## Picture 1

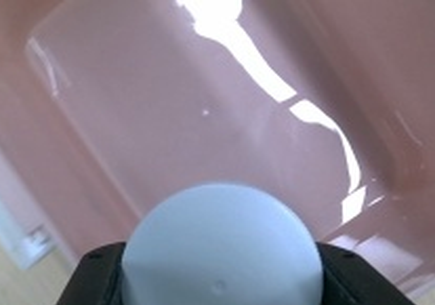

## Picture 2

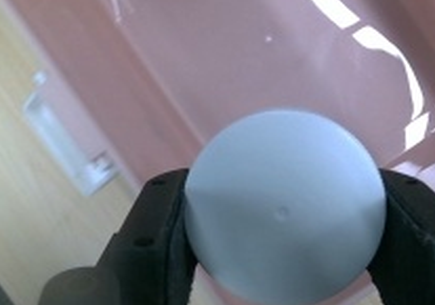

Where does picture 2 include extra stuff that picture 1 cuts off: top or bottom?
bottom

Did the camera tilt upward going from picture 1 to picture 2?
no

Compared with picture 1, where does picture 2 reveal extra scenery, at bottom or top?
bottom

